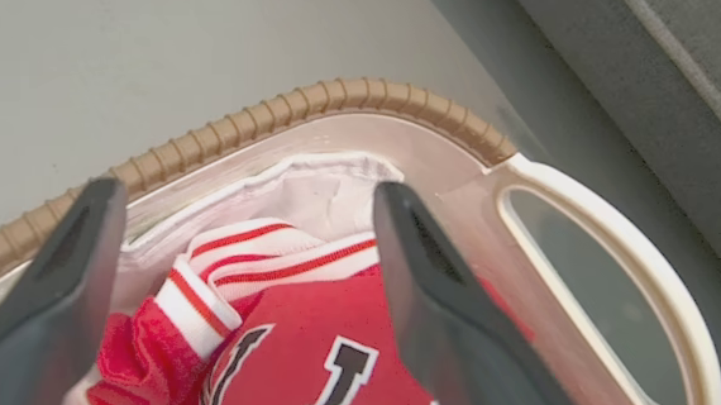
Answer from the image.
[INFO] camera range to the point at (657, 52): 35 centimeters
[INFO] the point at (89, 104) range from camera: 31 centimeters
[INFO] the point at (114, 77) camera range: 32 centimeters
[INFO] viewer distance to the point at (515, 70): 45 centimeters
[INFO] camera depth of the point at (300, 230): 24 centimeters
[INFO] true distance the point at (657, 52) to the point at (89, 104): 30 centimeters
